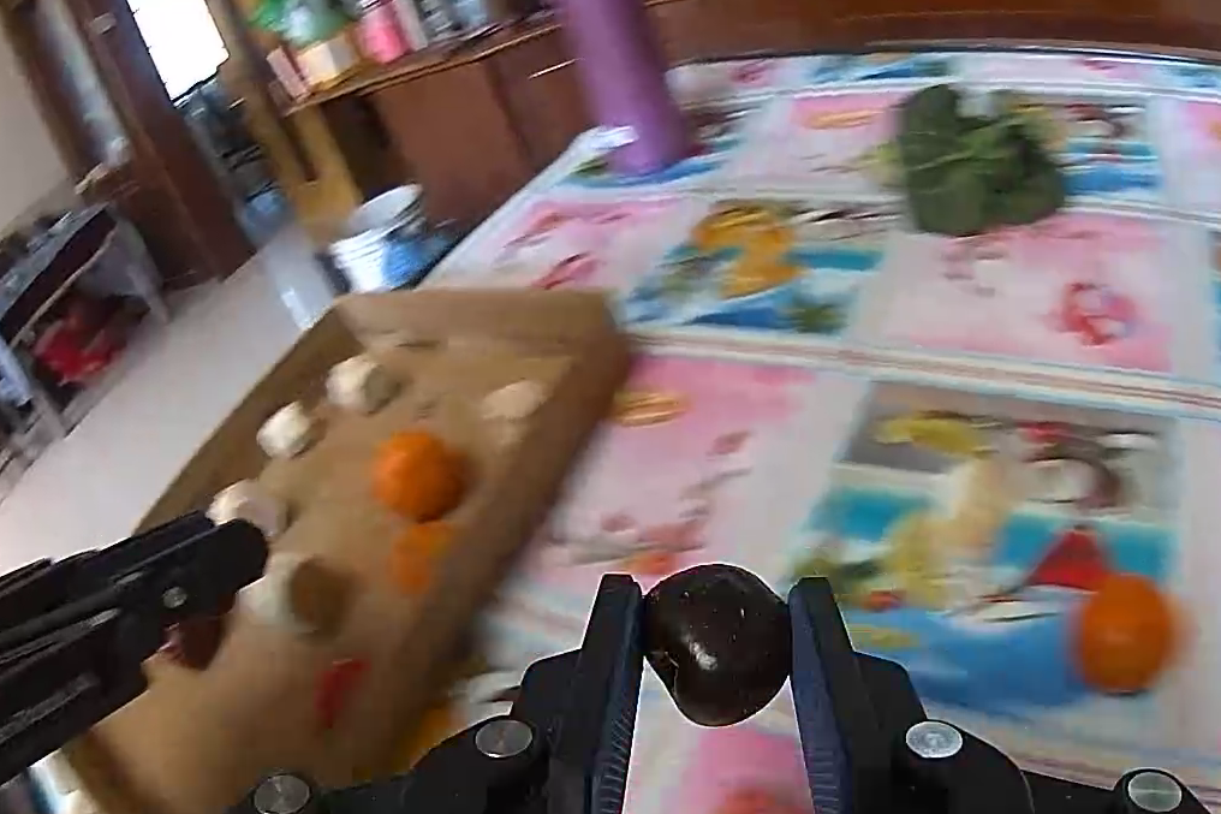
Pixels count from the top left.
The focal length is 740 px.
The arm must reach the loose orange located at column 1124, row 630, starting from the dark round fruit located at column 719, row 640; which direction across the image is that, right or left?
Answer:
right
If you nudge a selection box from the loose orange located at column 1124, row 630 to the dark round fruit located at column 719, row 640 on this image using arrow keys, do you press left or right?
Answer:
left
